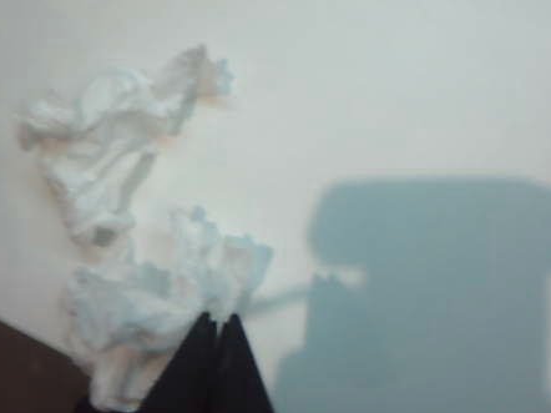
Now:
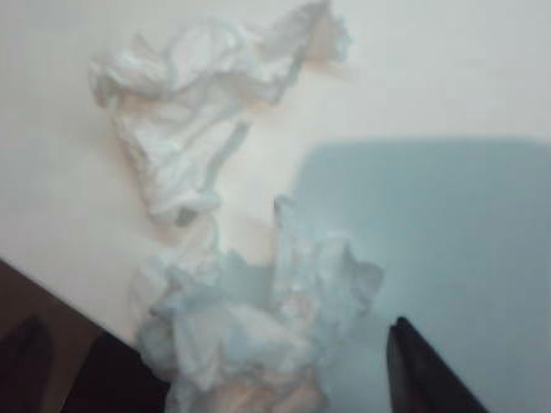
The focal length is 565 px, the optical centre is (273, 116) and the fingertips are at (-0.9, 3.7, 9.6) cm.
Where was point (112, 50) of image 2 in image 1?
[29, 102]
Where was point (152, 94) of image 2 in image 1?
[63, 134]
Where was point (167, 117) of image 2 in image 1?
[81, 153]
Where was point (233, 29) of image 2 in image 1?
[131, 75]
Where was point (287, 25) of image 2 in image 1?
[173, 69]
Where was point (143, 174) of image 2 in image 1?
[64, 202]
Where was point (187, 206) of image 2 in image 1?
[102, 225]
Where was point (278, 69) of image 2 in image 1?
[171, 105]
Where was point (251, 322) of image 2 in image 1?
[139, 300]
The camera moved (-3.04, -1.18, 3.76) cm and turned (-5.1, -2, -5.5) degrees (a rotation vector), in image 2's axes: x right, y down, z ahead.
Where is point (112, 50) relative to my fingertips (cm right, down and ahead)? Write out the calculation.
In image 1: (29, 102)
Lens distortion: small
With the camera's turn undone = (29, 102) rotated by (5.1, 2, 5.5) degrees = (55, 30)
Shift in x = 55 − 112 = -57 px
Pixels from centre = 55 − 273 = -218 px
Depth = (focal length × move right − pixels from centre × move ahead) / shift = (565 × (-3.04) − (-218) × 3.76) / (-57) = (-1717.6 − (-819.68)) / (-57) = -897.92 / (-57) = 15.8 cm
Right of the camera = (x − centre x) × depth / focal length = (112 − 273) × 15.8 / 565 = -4.5 cm
Down from the camera = (y − centre y) × depth / focal length = (50 − 116) × 15.8 / 565 = -1.8 cm
From the fingertips = (right, down, depth) − fingertips = (-4.5, -1.8, 15.8) − (-0.9, 3.7, 9.6) = (-3.6, -5.5, 6.2) cm
Between the fingers? no
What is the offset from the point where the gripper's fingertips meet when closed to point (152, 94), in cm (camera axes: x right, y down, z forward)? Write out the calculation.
In image 1: (63, 134)
Lens distortion: small
With the camera's turn undone = (63, 134) rotated by (5.1, 2, 5.5) degrees = (86, 65)
Shift in x = 86 − 152 = -66 px
Pixels from centre = 86 − 273 = -187 px
Depth = (focal length × move right − pixels from centre × move ahead) / shift = (565 × (-3.04) − (-187) × 3.76) / (-66) = (-1717.6 − (-703.12)) / (-66) = -1014.48 / (-66) = 15.4 cm
Right of the camera = (x − centre x) × depth / focal length = (152 − 273) × 15.4 / 565 = -3.3 cm
Down from the camera = (y − centre y) × depth / focal length = (94 − 116) × 15.4 / 565 = -0.6 cm
From the fingertips = (right, down, depth) − fingertips = (-3.3, -0.6, 15.4) − (-0.9, 3.7, 9.6) = (-2.4, -4.3, 5.8) cm
Between the fingers? no
